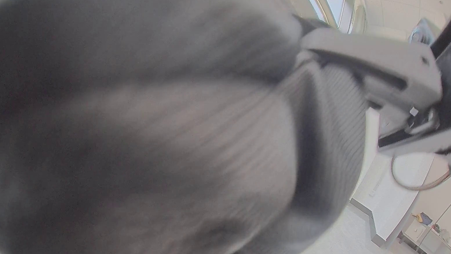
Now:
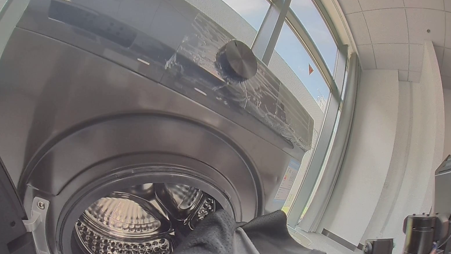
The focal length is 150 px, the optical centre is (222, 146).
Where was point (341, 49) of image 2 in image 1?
out of view
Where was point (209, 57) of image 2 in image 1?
out of view
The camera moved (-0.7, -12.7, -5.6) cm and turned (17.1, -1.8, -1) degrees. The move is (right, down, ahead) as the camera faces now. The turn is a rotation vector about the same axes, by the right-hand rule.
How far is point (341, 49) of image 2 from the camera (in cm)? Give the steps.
Same point in image 1: out of view, so can't triangulate
Estimated depth: about 173.4 cm
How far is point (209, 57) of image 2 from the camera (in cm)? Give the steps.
Same point in image 1: out of view, so can't triangulate
Estimated depth: about 17.2 cm
